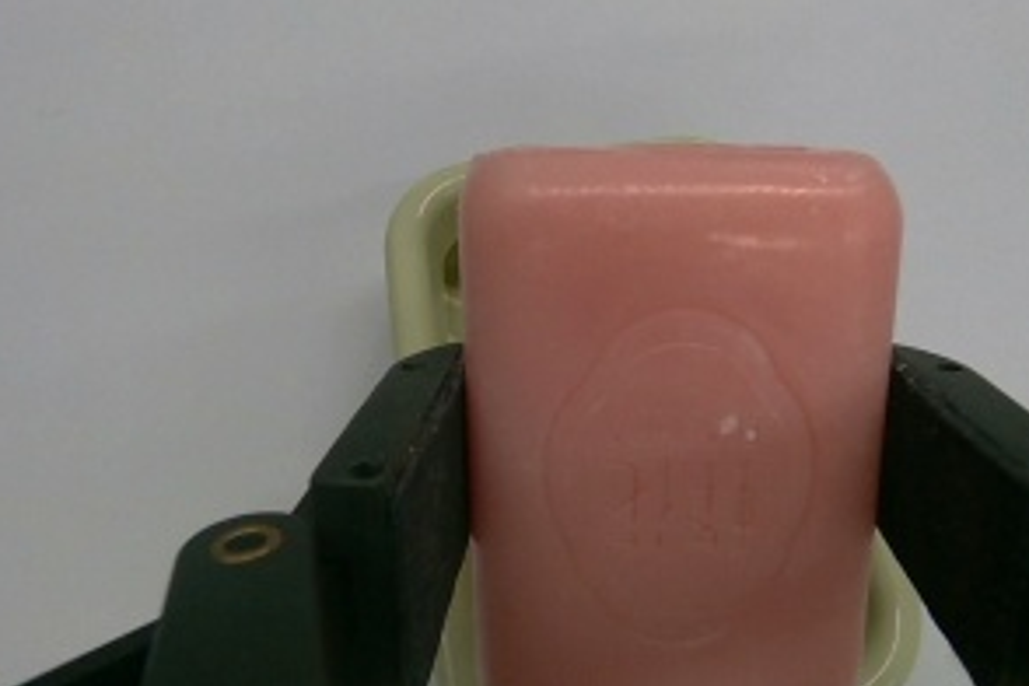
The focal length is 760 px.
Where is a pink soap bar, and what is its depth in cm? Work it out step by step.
Position in the image: (680, 267)
Edges: (470, 441), (880, 441)
Span in pixels = 880 - 470 = 410 px
Actual span: about 4.8 cm
Depth = focal length * actual span / span in pixels = 760 * 4.8 / 410 = 8.9 cm
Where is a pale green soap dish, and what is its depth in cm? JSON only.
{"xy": [418, 285], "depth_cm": 15.3}
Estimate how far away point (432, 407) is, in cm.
8.4
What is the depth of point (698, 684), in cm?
9.2
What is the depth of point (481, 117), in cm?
20.9
